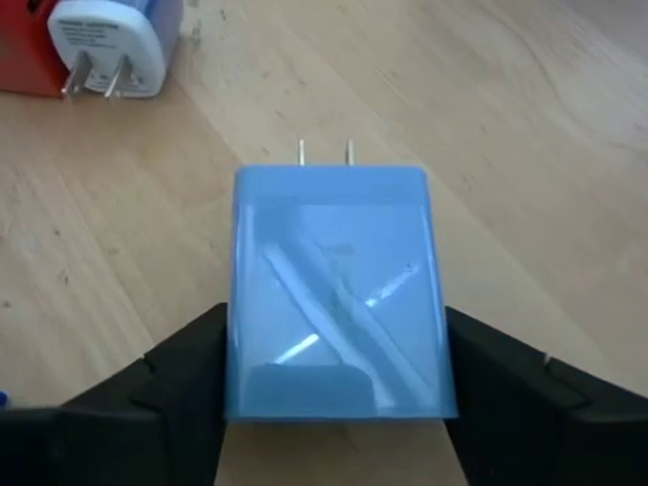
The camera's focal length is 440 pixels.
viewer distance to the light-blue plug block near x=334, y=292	3.5 inches.
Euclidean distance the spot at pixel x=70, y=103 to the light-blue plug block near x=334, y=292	4.4 inches.
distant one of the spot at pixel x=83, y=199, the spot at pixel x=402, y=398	The spot at pixel x=83, y=199.
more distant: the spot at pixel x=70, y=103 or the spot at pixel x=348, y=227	The spot at pixel x=70, y=103.
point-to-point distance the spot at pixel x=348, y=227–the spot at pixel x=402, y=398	1.4 inches.
